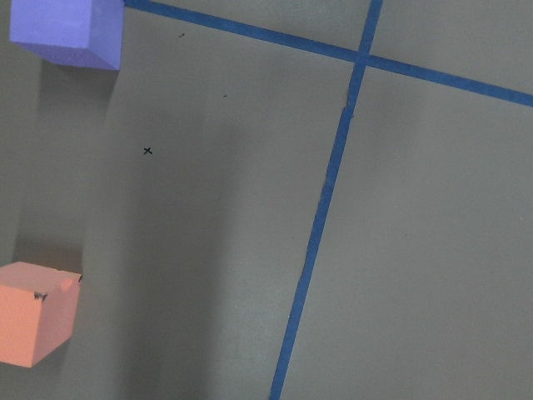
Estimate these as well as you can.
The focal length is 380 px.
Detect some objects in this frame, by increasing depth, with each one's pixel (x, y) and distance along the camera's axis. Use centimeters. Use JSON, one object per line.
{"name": "purple cube", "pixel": [83, 33], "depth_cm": 27.9}
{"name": "pink cube", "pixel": [38, 304], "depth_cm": 28.8}

